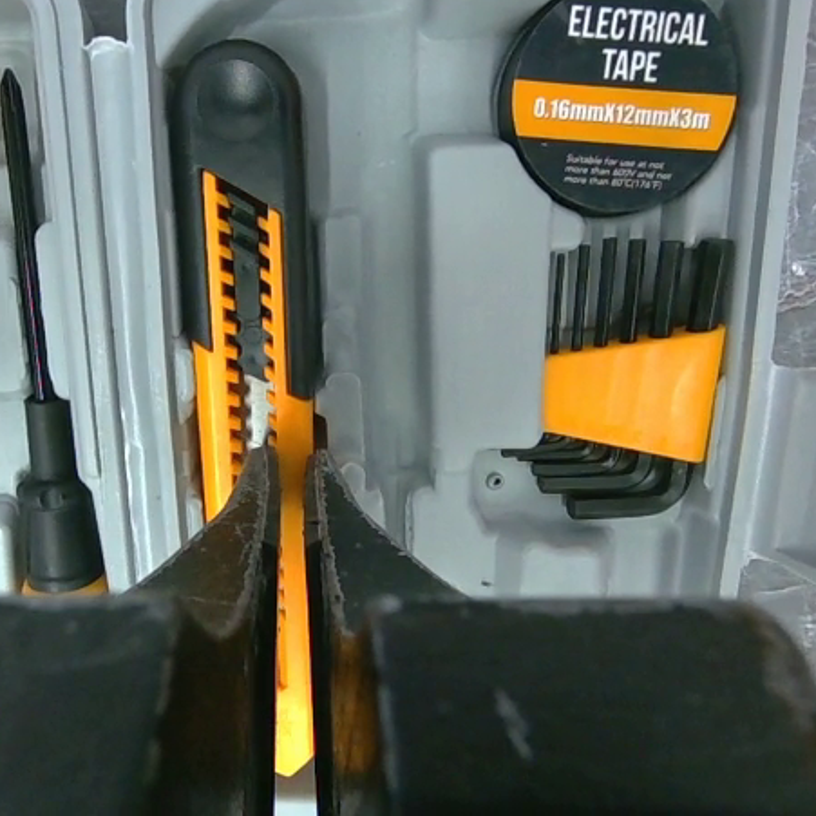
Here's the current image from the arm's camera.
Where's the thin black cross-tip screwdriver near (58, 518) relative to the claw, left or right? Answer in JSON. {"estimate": "left"}
